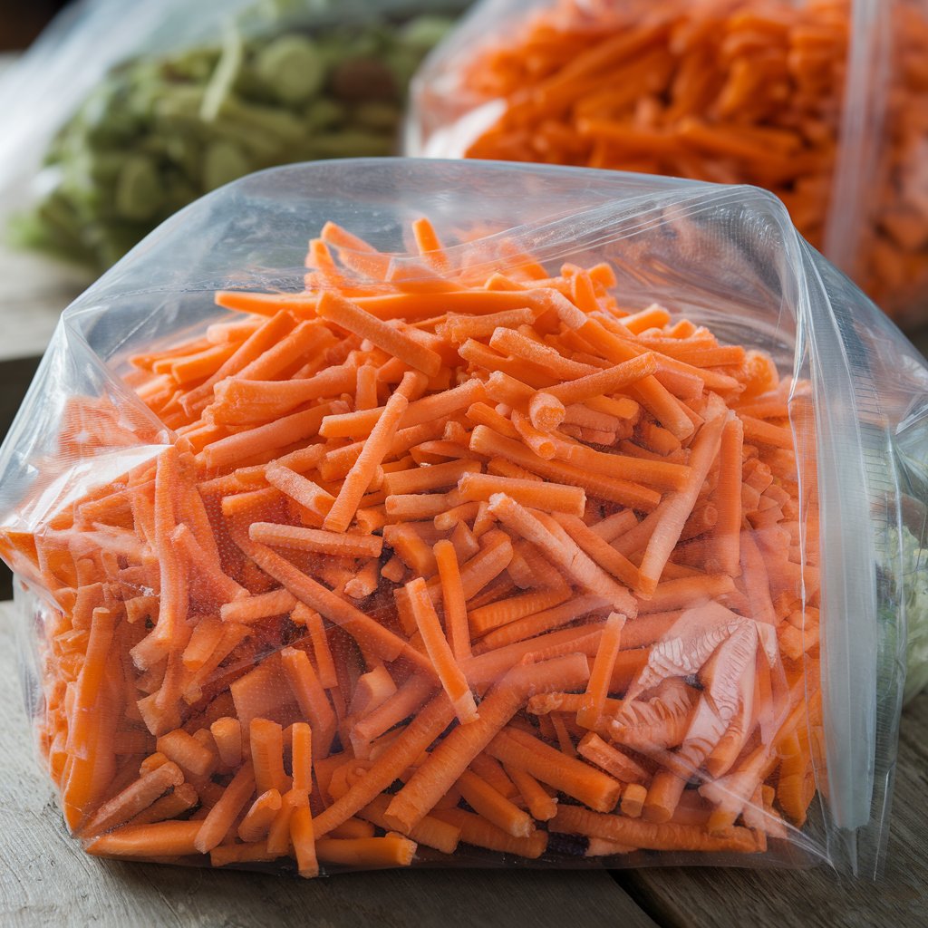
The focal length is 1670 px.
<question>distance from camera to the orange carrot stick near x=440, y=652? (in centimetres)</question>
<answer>55.8 centimetres</answer>
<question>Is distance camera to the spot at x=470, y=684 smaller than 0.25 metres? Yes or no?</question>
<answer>no</answer>
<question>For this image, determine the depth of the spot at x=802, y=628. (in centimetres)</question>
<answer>58.3 centimetres</answer>
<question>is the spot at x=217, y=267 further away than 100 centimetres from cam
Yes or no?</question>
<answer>no</answer>
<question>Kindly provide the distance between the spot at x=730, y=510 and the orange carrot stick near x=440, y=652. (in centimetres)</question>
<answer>11.3 centimetres</answer>
